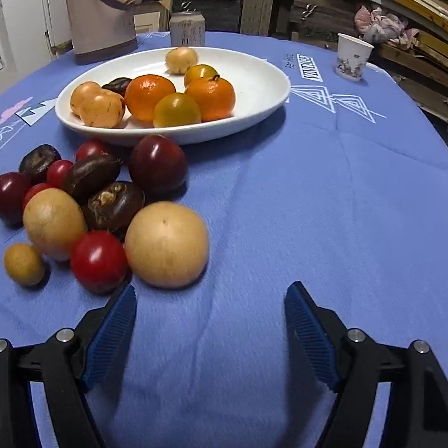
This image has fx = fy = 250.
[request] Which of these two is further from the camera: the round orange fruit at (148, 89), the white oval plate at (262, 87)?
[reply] the white oval plate
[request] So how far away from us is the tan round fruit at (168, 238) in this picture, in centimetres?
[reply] Roughly 11 cm.
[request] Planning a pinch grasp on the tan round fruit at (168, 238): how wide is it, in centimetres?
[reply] About 4 cm.
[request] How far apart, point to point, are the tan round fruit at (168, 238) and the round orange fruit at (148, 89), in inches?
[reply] ~6 in
